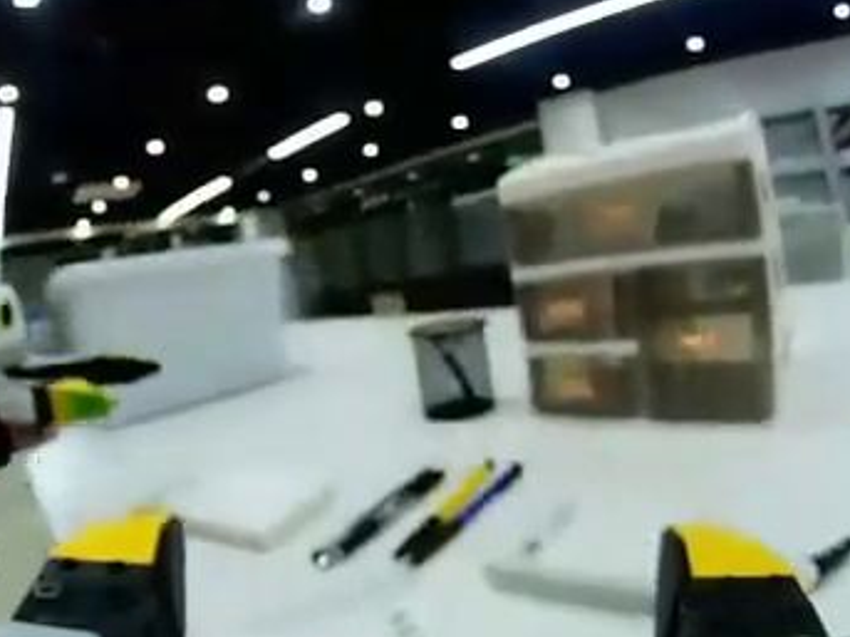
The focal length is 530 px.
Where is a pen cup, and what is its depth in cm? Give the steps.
Pixel: (449, 368)
Edges: (417, 374), (488, 363)
Size in the image = √((488 − 417)² + (374 − 363)²) = 72 px
Physical size ≈ 7.5 cm
Depth = focal length × physical size ÷ size in the image = 530 × 7.5 ÷ 72 = 55.2 cm
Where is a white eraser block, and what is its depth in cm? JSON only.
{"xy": [254, 511], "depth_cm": 32.7}
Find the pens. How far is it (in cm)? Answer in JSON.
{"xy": [432, 519], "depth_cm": 31.1}
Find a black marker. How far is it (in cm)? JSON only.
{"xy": [836, 553], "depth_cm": 16.1}
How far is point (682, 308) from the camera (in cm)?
36.6
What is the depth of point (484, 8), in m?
3.58
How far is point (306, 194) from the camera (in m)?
5.82
